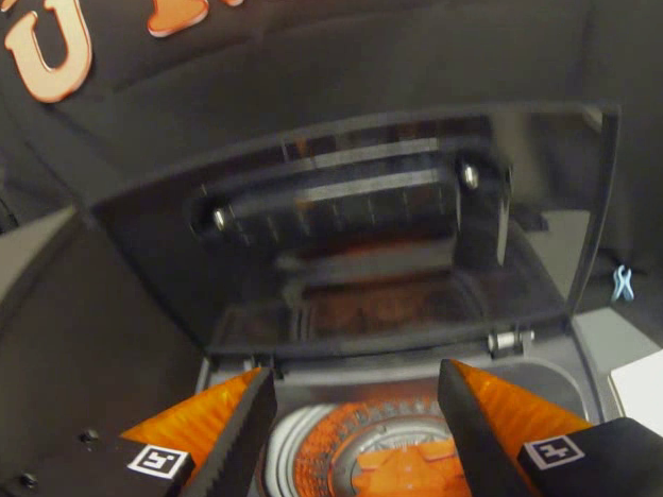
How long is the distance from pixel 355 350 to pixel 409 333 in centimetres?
5.6

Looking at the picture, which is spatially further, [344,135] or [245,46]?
[245,46]

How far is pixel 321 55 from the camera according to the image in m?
0.509

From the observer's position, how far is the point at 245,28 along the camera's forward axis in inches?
18.40

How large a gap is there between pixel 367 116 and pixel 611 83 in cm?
58.1

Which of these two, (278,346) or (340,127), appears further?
(278,346)

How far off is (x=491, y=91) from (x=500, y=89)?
2.2cm

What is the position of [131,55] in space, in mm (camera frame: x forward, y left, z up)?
(484, 412, 427)

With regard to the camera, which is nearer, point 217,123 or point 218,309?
point 218,309

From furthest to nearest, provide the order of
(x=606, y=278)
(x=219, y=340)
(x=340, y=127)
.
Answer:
1. (x=606, y=278)
2. (x=219, y=340)
3. (x=340, y=127)

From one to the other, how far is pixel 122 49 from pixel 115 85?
9.3 cm

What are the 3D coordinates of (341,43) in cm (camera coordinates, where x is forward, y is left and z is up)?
(49.1, -1.1, 40.6)

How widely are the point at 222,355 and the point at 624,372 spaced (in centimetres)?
45.9

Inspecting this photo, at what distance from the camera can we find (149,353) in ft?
0.959

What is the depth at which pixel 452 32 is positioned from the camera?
0.462m

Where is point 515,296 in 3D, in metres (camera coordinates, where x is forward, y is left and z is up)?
(0.272, -0.163, -0.052)

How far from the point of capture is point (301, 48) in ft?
1.638

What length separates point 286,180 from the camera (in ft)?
0.714

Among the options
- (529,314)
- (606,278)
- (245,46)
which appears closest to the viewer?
(529,314)

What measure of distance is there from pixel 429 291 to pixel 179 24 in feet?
2.142

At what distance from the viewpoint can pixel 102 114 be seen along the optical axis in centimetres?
57.3

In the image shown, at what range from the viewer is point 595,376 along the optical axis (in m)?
0.221

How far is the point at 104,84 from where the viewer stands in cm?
52.2
